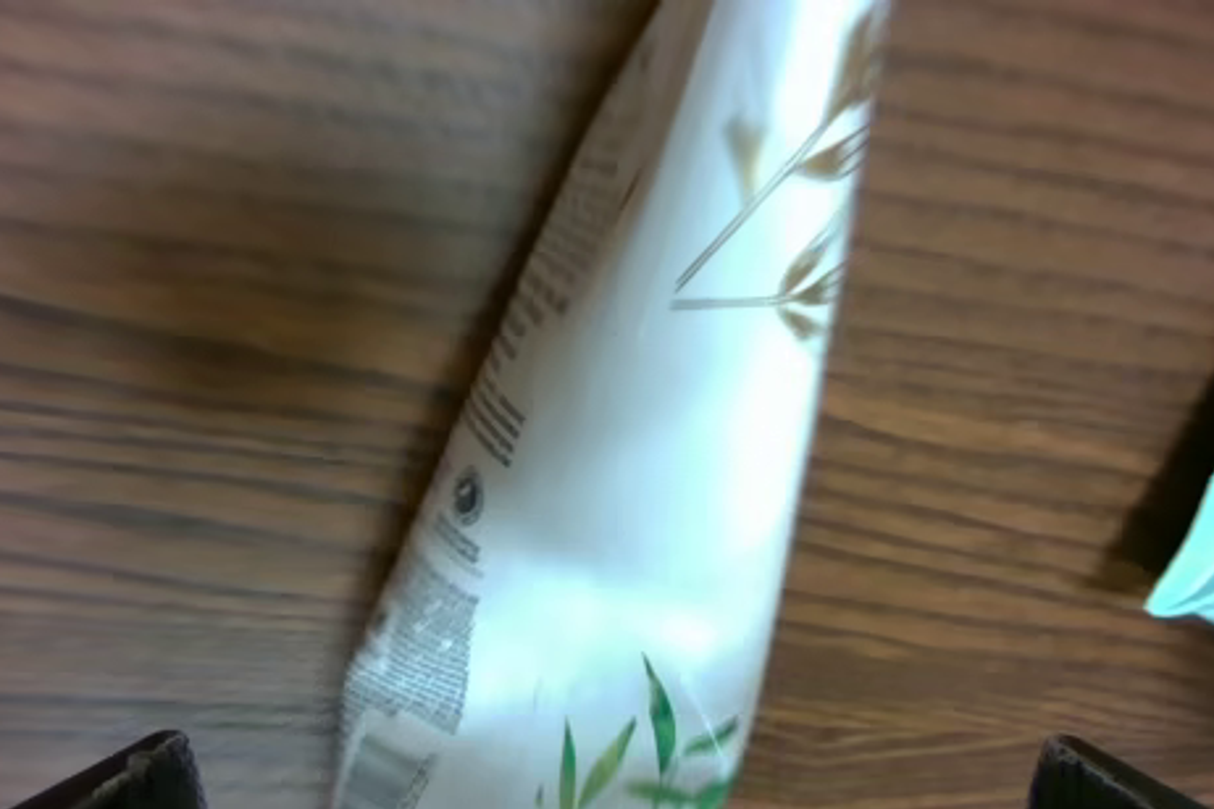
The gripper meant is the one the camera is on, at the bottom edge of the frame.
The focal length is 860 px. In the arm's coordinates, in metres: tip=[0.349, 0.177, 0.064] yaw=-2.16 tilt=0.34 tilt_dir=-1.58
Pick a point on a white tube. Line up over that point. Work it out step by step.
White tube: pixel (555, 673)
Going straight down, the gripper lands at: (551, 665)
Error right in the image ~ 0.001 m
Error up in the image ~ -0.002 m
Image right, in the arm's axes = (cos(yaw), sin(yaw)) = (cos(-2.16), sin(-2.16)) = (-0.556, -0.831)
Image up, in the arm's axes = (-sin(yaw), cos(yaw)) = (0.831, -0.556)
Move = error right * image right + error up * image up = 0.001 * (-0.556, -0.831) + (-0.002) * (0.831, -0.556) = (-0.002, 0.000) m
New position = tip + move = (0.349, 0.177) + (-0.002, 0.000) = (0.347, 0.177) m
Length of the move = sqrt((-0.002)**2 + 0.000**2) = 0.002 m
Lined up to begin with (within 0.02 m)? 0.002 < 0.02, so yes
